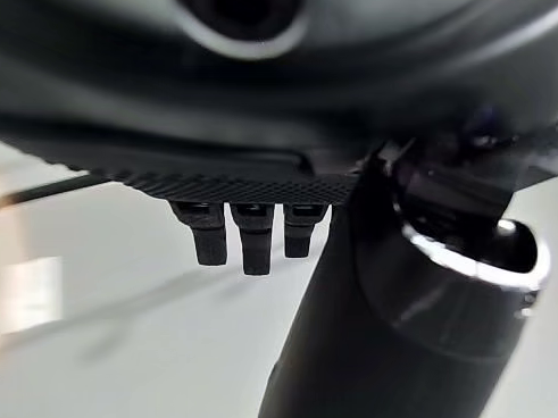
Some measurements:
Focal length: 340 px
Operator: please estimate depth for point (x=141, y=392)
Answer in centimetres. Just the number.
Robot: 59.2
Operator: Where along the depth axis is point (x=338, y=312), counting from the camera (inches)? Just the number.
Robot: 2.3
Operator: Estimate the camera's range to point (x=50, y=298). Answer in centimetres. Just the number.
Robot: 69.5
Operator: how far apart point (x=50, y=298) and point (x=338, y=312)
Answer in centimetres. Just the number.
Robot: 79.4
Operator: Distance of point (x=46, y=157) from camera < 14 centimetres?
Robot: yes
